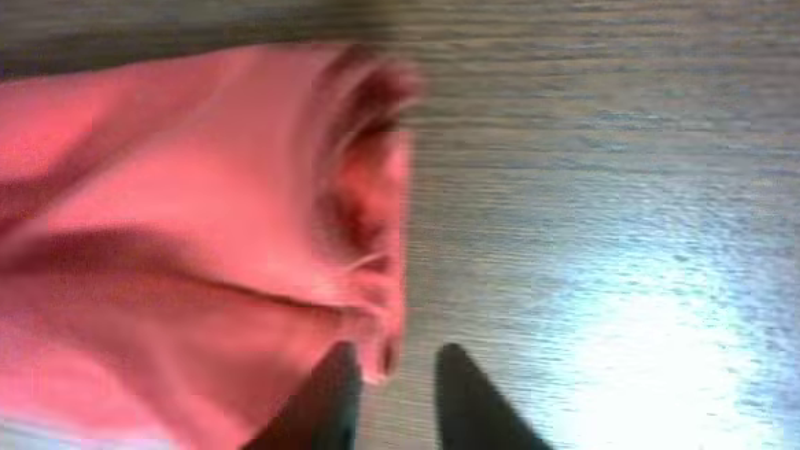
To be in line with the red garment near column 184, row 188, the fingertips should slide 7 centimetres to the left.
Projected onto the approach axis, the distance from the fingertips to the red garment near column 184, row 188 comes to 7 centimetres.
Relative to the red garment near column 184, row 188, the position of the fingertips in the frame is lower.
